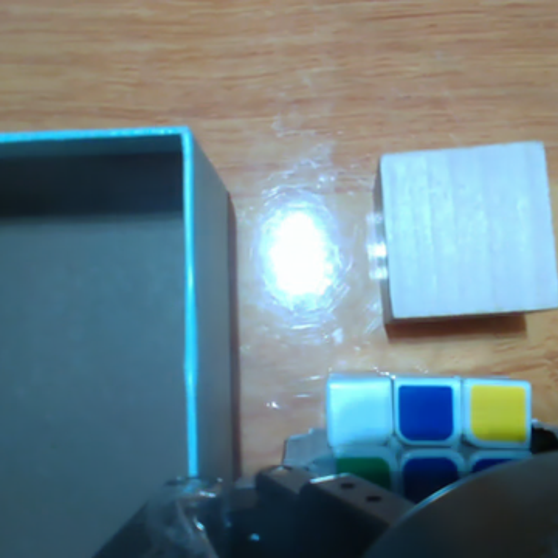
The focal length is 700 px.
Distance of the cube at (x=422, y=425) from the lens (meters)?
0.173 meters
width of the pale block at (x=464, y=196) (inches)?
1.9 inches
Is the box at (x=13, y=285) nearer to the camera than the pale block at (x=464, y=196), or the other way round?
The pale block
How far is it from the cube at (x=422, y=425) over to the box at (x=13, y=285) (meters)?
0.163 meters
